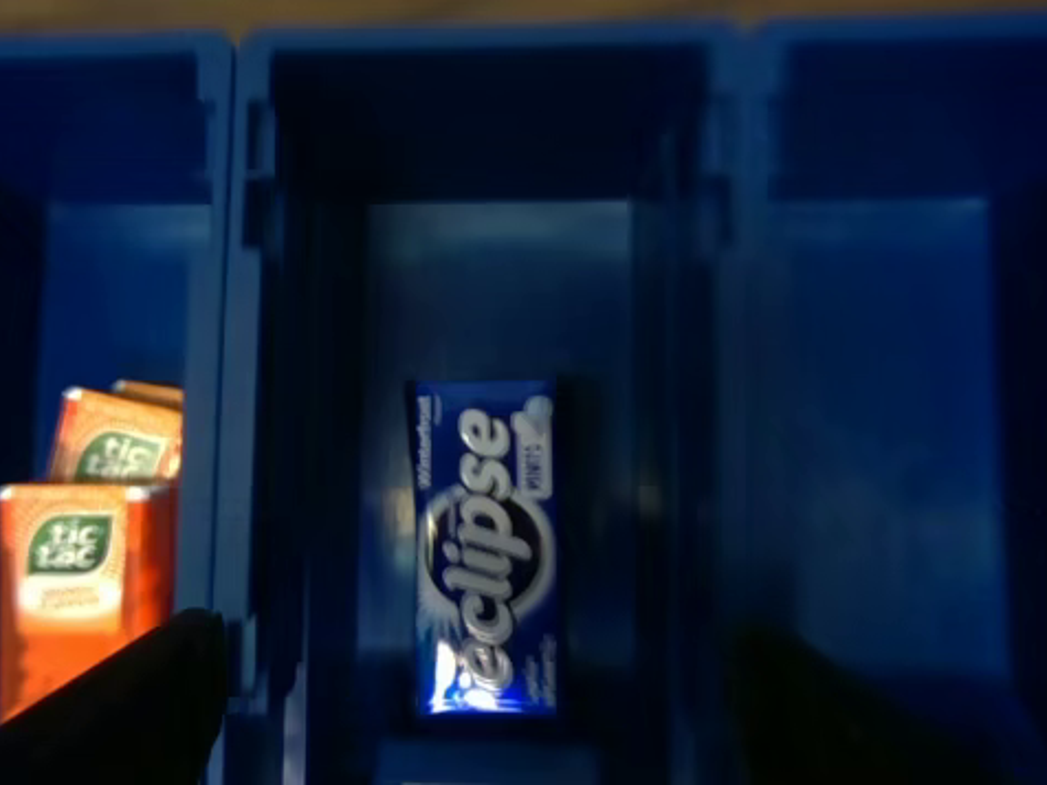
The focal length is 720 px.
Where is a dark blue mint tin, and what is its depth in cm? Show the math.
Location: (482, 421)
Opposite edges: (482, 383), (489, 711)
Apparent size = √((489 - 482)² + (711 - 383)²) = 328 px
True size ≈ 7.2 cm
Depth = focal length × true size / apparent size = 720 × 7.2 / 328 = 15.8 cm
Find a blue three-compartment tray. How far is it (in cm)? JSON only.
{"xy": [817, 231], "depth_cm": 21.0}
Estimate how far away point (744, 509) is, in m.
0.127
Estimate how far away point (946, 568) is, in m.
0.200
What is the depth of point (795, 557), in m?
0.203
